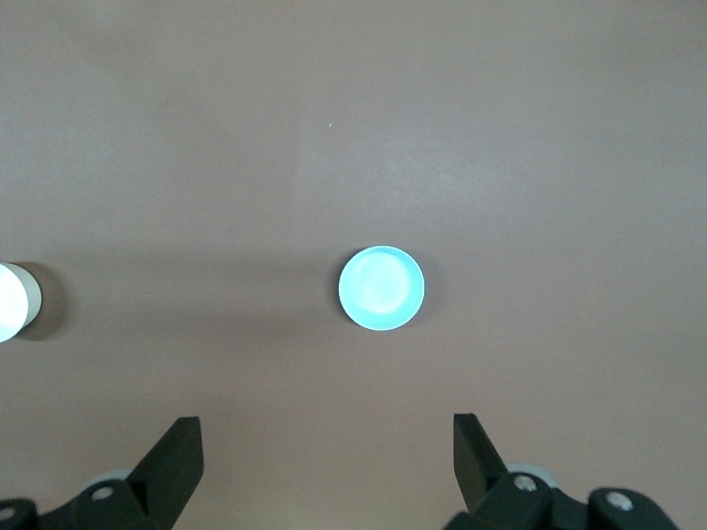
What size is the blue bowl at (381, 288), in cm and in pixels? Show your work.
Physical span ≈ 12.4 cm
Edges: (338, 288), (424, 288)
Span in pixels = 424 - 338 = 86 px
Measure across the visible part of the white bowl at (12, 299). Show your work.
Physical span ≈ 8.7 cm
Edges: (21, 267), (21, 330)
Span in pixels = 330 - 267 = 63 px
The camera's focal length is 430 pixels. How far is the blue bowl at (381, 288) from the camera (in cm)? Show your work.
Depth = focal length · physical span / span in pixels = 430 · 12.4 / 86 = 62.0 cm
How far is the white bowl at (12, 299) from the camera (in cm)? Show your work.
Depth = focal length · physical span / span in pixels = 430 · 8.7 / 63 = 59.4 cm
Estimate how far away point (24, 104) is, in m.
0.607
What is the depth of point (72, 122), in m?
0.610
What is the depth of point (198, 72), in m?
0.603
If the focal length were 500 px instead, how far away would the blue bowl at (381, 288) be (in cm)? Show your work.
Depth = focal length · physical span / span in pixels = 500 · 12.4 / 86 = 72.1 cm
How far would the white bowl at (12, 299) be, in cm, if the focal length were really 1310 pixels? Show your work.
Depth = focal length · physical span / span in pixels = 1310 · 8.7 / 63 = 180.9 cm
